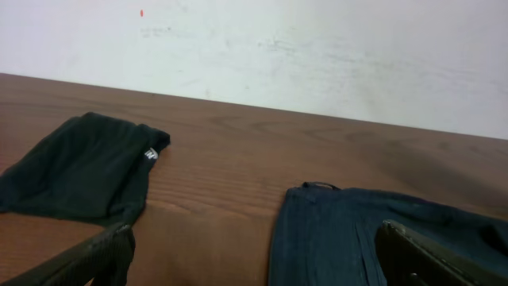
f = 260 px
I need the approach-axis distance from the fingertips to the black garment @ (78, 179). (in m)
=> Looks like 0.180 m.
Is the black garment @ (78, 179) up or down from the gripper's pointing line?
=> Move down.
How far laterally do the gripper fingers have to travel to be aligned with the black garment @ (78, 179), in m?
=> I'd say 0.210 m left.
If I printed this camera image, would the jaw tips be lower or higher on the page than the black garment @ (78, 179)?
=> The jaw tips are lower in the camera image.
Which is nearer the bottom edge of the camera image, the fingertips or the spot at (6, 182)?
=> The fingertips are closer to the bottom edge than the spot at (6, 182).
